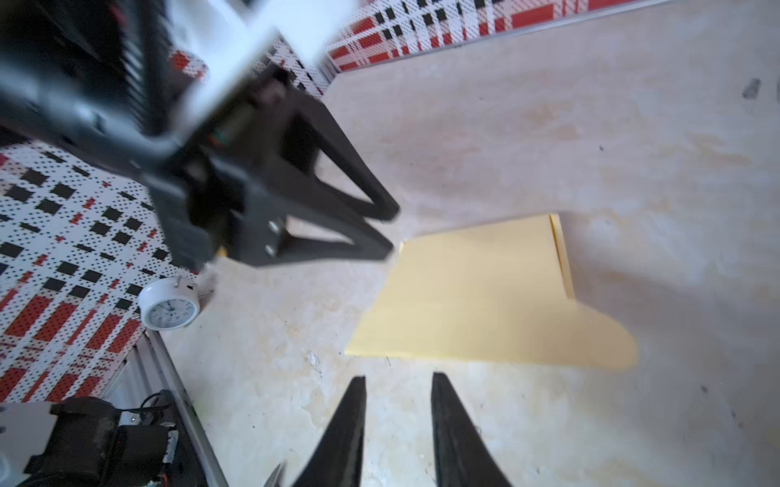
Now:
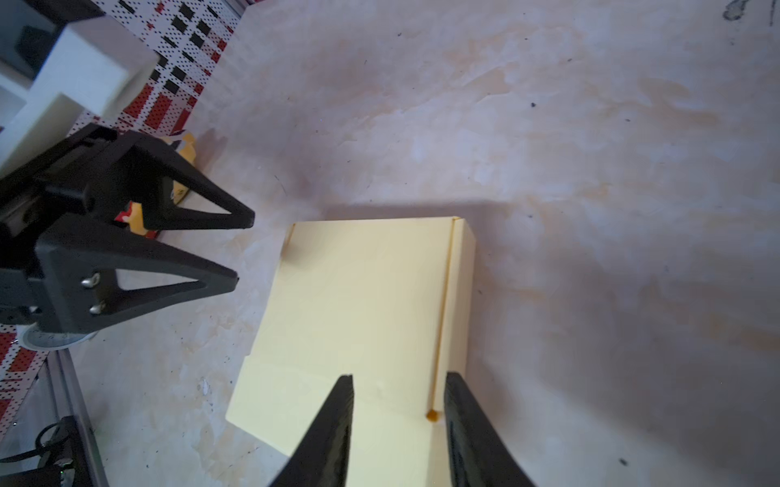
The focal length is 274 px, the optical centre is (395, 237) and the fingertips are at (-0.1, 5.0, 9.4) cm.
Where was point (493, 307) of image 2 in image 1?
[584, 284]
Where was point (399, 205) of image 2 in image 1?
[493, 217]
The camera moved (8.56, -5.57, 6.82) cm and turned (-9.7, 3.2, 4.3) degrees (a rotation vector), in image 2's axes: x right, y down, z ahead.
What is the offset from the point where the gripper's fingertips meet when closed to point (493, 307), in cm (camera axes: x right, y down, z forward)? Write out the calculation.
In image 1: (584, 284)
Lens distortion: small
With the camera's turn undone = (584, 284) rotated by (9.7, -3.2, -4.3) degrees = (562, 223)
Parallax in y = 223 - 307 = -84 px
Pixels from centre = 223 - 237 = -14 px
Depth = (focal length * move down - pixels from centre * move ahead) / parallax = (274 * (-5.57) - (-14) * 6.82) / (-84) = (-1526.18 - (-95.48)) / (-84) = -1430.7 / (-84) = 17.0 cm
Right of the camera: about 6.1 cm
Down from the camera: about 4.1 cm
Offset = (right, down, depth) - fingertips = (6.1, 4.1, 17.0) - (-0.1, 5.0, 9.4) = (6.2, -0.9, 7.6) cm
Between the fingers? no
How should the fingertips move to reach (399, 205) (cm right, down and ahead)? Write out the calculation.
In image 1: (493, 217)
Lens distortion: small
With the camera's turn undone = (493, 217) rotated by (9.7, -3.2, -4.3) degrees = (475, 163)
Parallax in x = 475 - 399 = 76 px
Pixels from centre = 475 - 395 = 80 px
Depth = (focal length * move right - pixels from centre * move ahead) / parallax = (274 * 8.56 - 80 * 6.82) / 76 = (2345.44 - 545.6) / 76 = 1799.84 / 76 = 23.7 cm
Right of the camera: about 0.4 cm
Down from the camera: about -2.6 cm
Offset = (right, down, depth) - fingertips = (0.4, -2.6, 23.7) - (-0.1, 5.0, 9.4) = (0.5, -7.6, 14.3) cm
Between the fingers? no
